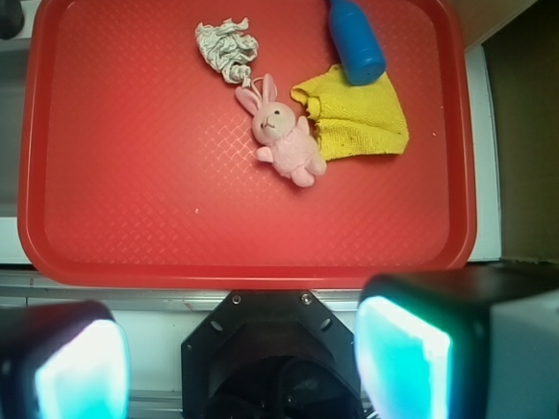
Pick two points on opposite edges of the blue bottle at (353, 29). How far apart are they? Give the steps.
Real span ~ 3.3 cm
Edge pixels: (332, 38), (369, 24)
Span in pixels = sqrt((369 - 332)**2 + (38 - 24)**2) = 40 px
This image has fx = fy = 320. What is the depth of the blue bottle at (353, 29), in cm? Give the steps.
Distance from the camera = focal length * real span / span in pixels = 320 * 3.3 / 40 = 26.4 cm
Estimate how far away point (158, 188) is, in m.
0.282
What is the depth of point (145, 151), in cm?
28.4
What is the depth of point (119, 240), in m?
0.279
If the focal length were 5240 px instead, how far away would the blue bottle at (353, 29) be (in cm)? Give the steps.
Distance from the camera = focal length * real span / span in pixels = 5240 * 3.3 / 40 = 432.3 cm
